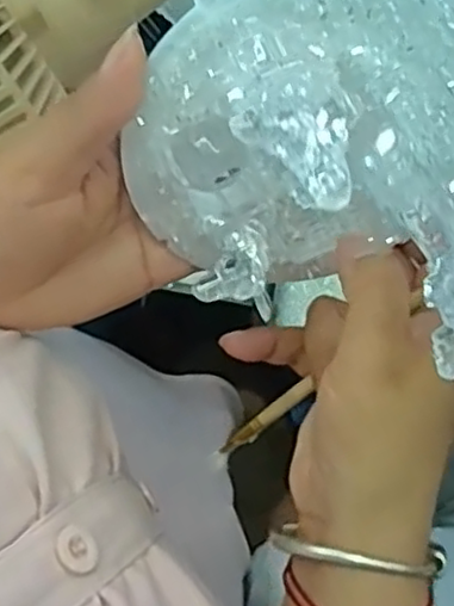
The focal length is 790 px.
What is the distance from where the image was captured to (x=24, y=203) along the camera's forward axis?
248 mm

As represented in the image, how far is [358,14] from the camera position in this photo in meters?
0.232

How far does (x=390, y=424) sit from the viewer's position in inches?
10.01

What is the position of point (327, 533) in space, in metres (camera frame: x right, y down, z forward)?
(0.034, 0.076, 0.274)

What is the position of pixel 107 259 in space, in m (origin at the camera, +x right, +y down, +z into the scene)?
(-0.042, -0.017, 0.288)

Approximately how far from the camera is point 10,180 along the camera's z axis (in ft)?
0.814

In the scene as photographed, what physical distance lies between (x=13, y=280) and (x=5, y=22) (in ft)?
0.541

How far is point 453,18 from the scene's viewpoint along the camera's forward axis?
240mm

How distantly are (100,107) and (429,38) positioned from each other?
107 millimetres

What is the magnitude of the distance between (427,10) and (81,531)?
0.195 meters

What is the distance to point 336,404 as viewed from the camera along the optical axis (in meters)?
0.263

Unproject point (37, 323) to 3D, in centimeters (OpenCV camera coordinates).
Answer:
(-6.9, 0.6, 29.8)

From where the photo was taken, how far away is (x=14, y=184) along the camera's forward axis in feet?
0.812

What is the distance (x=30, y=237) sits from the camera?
25.8 centimetres

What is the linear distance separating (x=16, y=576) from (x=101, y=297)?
100 mm

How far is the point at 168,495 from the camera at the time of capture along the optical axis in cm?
40.5
